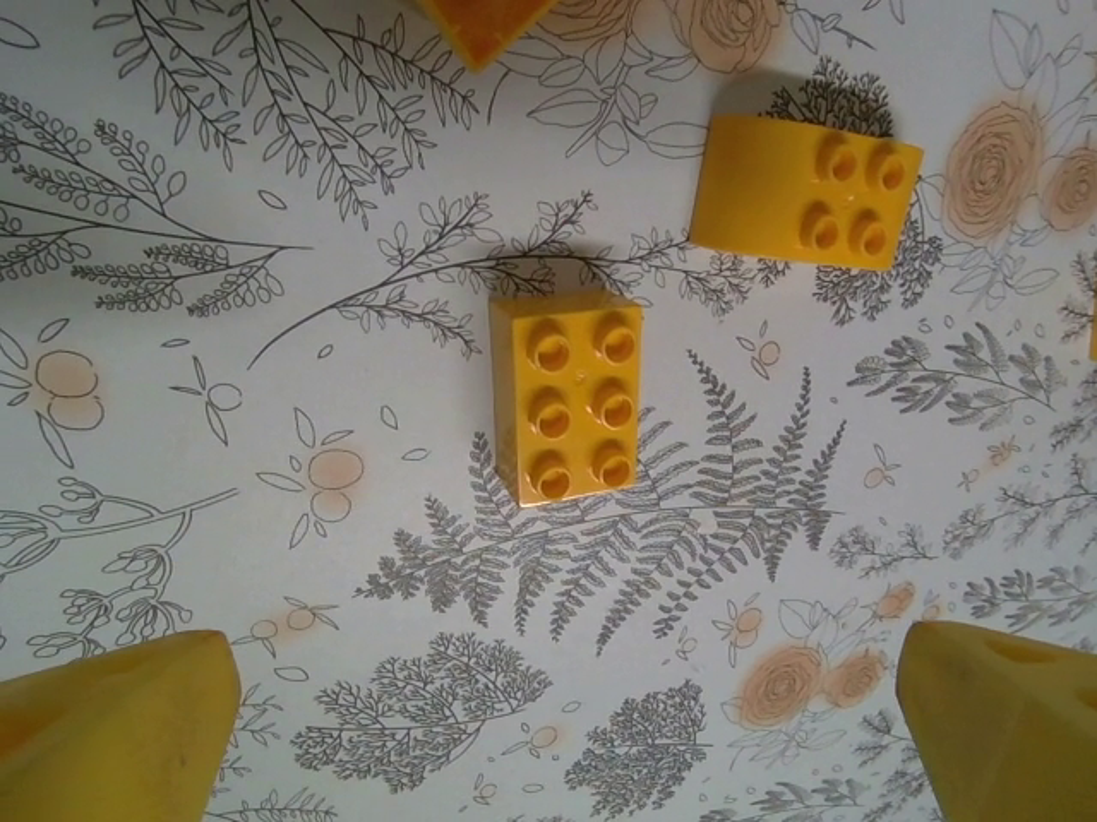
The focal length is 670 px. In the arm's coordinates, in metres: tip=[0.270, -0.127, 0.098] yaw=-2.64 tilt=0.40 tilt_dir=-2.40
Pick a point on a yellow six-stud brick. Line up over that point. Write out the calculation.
Yellow six-stud brick: at (568, 398)
Spot straight below the gripper: (433, 439)
Error right in the image ≈ 0.029 m
Error up in the image ≈ 0.013 m
Image right, in the arm's axes = (cos(yaw), sin(yaw)) = (cos(-2.64), sin(-2.64)) = (-0.877, -0.481)
Image up, in the arm's axes = (-sin(yaw), cos(yaw)) = (0.481, -0.877)
Move = error right × image right + error up × image up = 0.029 × (-0.877, -0.481) + 0.013 × (0.481, -0.877) = (-0.019, -0.025) m
Goal = tip + move = (0.270, -0.127) + (-0.019, -0.025) = (0.251, -0.152) m
Distance to move = √((-0.019)² + (-0.025)²) = 0.031 m
Already lined up (within 0.02 m)? 0.031 ≥ 0.02, so no
